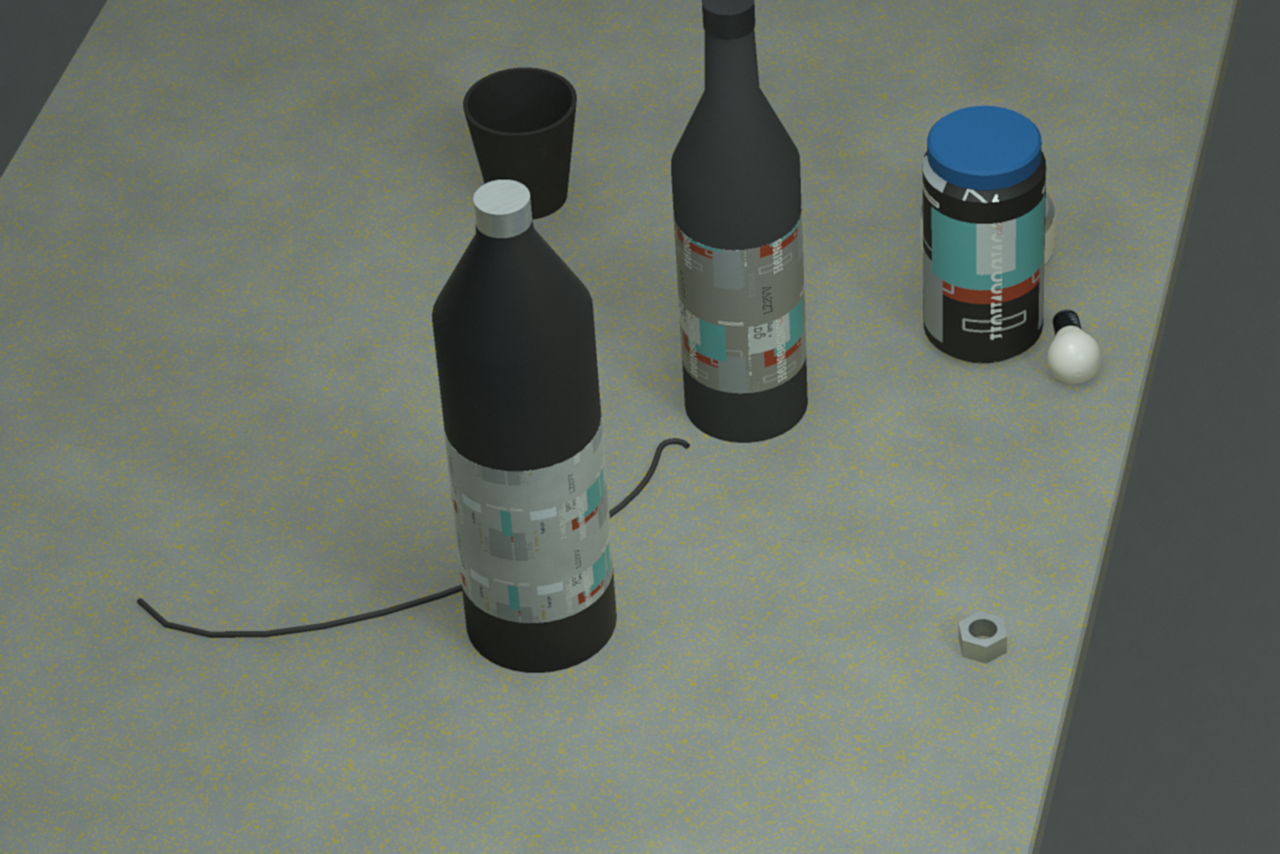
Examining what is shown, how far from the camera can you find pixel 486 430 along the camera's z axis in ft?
7.124

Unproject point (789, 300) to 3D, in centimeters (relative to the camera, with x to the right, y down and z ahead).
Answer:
(8.9, -7.5, 237.3)

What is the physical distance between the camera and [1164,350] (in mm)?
3922

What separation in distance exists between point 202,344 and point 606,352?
0.257 m

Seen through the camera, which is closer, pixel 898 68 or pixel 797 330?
pixel 797 330

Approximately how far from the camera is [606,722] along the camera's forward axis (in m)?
2.256

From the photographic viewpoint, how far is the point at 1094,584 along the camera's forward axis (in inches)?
91.39

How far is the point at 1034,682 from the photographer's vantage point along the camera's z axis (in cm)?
226.2

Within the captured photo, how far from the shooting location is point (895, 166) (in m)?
2.629

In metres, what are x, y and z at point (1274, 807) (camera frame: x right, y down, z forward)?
(0.549, 0.329, 3.455)

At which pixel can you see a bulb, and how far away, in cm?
(1072,350), 243.3 cm

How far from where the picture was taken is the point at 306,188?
264.4cm

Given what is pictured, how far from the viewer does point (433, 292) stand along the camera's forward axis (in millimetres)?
2555

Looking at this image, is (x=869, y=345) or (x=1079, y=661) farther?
(x=869, y=345)

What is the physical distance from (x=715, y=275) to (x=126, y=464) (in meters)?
0.388

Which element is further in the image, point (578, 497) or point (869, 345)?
point (869, 345)

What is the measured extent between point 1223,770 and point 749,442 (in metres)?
1.187

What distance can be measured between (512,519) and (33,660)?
31.3 centimetres
